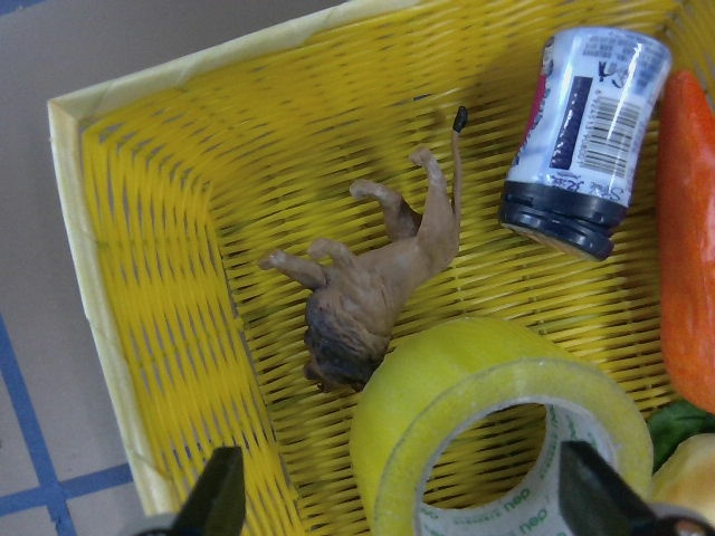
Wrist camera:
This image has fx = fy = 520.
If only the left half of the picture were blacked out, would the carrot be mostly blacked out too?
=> no
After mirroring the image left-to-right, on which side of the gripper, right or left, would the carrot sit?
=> left
